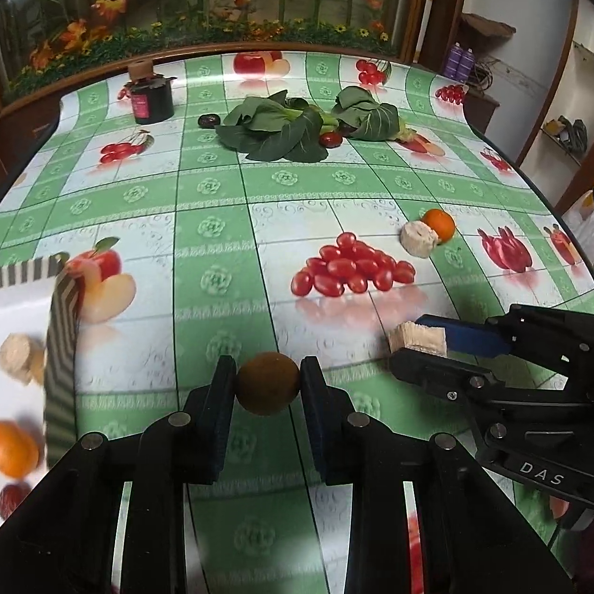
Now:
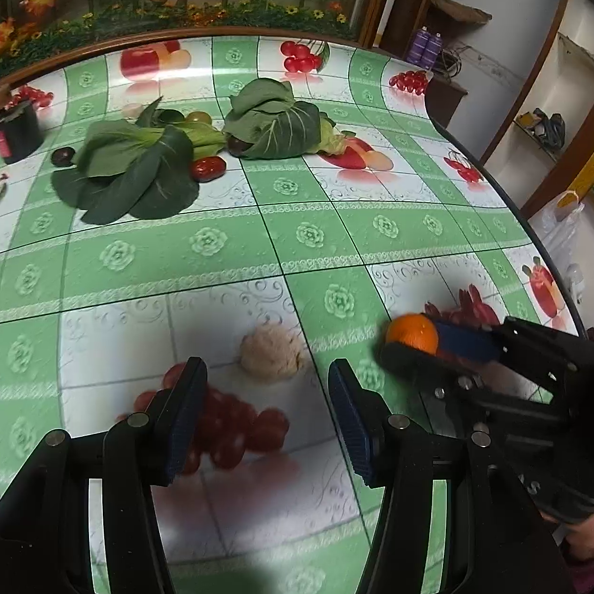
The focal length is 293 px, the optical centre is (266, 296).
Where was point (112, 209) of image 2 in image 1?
[274, 153]
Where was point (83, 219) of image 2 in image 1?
[248, 157]
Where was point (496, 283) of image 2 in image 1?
[524, 230]
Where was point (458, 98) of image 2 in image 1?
[492, 110]
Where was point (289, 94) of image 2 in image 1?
[372, 98]
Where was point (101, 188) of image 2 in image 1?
[256, 141]
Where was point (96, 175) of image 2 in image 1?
[260, 130]
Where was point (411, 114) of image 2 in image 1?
[453, 120]
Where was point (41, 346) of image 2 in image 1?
[234, 221]
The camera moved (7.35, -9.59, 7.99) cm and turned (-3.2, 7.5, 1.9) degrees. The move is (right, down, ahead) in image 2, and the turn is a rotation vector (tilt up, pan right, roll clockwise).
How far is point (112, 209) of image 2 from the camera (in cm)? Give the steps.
Same point in image 1: (274, 153)
Lens distortion: too large to triangulate
Depth by eye: about 17.5 cm
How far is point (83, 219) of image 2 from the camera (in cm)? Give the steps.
Same point in image 1: (248, 157)
Lens distortion: too large to triangulate
Depth by eye: about 17.3 cm
